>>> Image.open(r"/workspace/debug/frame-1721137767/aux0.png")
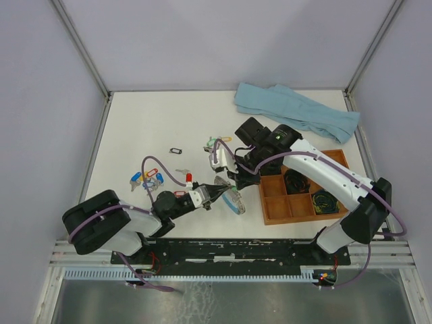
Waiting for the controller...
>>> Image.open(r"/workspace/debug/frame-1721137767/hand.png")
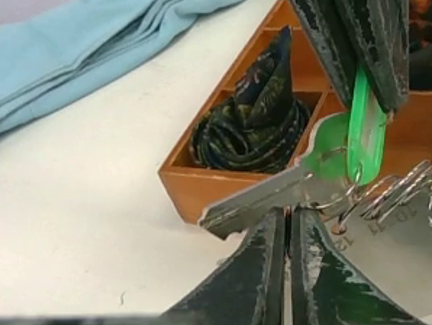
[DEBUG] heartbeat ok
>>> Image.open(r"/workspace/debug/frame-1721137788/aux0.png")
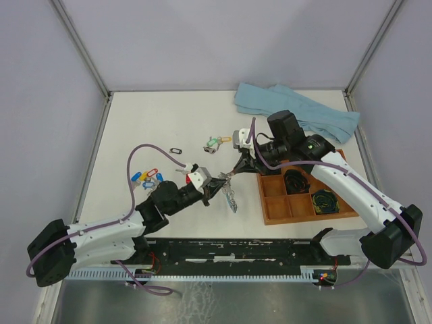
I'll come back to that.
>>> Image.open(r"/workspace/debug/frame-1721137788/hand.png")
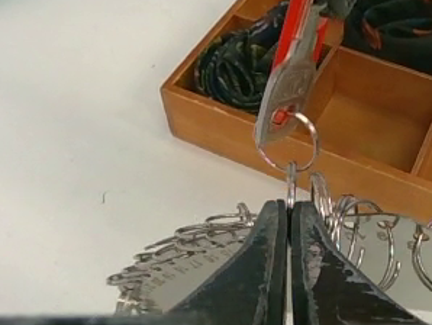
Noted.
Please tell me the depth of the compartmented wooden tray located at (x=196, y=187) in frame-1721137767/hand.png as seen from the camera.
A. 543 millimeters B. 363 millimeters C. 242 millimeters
B
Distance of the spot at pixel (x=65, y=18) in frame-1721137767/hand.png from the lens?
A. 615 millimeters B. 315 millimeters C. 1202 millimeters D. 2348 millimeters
A
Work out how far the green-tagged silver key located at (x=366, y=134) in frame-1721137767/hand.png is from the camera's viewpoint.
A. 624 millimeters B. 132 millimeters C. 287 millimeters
B
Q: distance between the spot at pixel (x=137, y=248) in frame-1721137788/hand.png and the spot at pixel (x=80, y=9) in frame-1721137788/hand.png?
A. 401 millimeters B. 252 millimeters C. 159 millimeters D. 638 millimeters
B
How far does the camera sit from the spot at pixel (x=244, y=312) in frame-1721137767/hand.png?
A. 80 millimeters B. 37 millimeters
A
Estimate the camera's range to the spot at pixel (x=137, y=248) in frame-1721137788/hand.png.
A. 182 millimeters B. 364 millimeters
B
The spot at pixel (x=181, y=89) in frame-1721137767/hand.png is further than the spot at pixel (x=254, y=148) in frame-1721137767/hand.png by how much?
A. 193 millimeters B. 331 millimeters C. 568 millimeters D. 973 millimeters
A
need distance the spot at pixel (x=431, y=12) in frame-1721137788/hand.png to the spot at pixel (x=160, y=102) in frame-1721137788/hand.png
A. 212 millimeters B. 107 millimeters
A
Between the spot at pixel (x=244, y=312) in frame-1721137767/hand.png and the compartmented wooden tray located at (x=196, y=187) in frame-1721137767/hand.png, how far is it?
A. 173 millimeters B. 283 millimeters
B
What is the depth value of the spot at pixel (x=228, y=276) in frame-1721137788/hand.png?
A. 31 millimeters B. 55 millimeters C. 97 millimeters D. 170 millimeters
C
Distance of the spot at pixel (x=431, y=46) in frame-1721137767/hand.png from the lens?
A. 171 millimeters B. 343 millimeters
B
